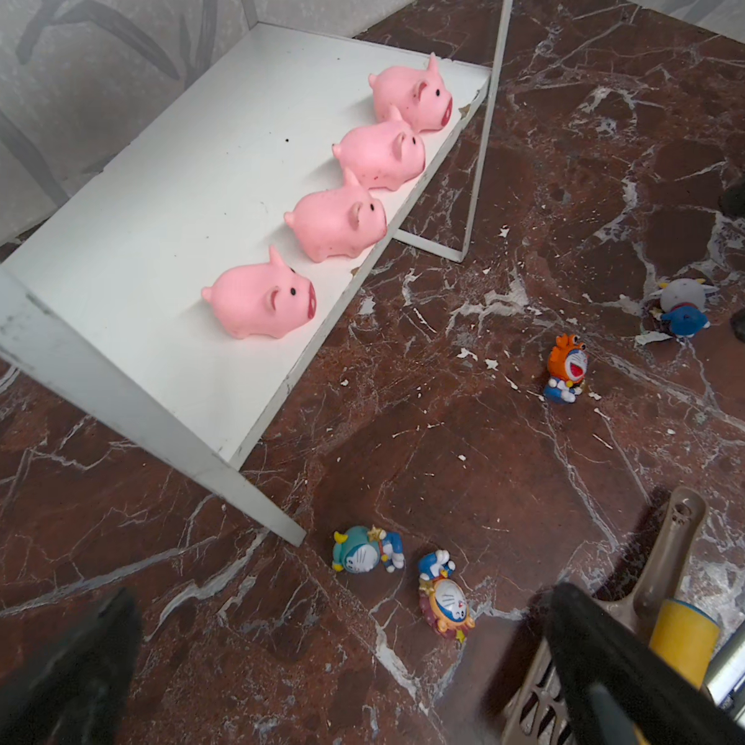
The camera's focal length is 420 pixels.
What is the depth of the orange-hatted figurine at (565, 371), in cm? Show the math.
Physical span ≈ 5.2 cm
Edges: (558, 400), (575, 335)
Span in the image = sqrt((575 - 558)^2 + (400 - 335)^2) = 67 px
Depth = focal length * physical span / span in the image = 420 * 5.2 / 67 = 32.6 cm
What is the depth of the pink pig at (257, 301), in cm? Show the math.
Physical span ≈ 4.1 cm
Edges: (221, 323), (300, 276)
Span in the image = sqrt((300 - 221)^2 + (323 - 276)^2) = 92 px
Depth = focal length * physical span / span in the image = 420 * 4.1 / 92 = 18.7 cm
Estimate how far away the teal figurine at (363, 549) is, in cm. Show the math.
Physical span ≈ 4.8 cm
Edges: (333, 549), (403, 549)
Span in the image = 403 - 333 = 70 px
Depth = focal length * physical span / span in the image = 420 * 4.8 / 70 = 28.8 cm
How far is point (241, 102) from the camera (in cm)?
29.1
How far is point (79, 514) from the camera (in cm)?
34.8
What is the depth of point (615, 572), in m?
0.28
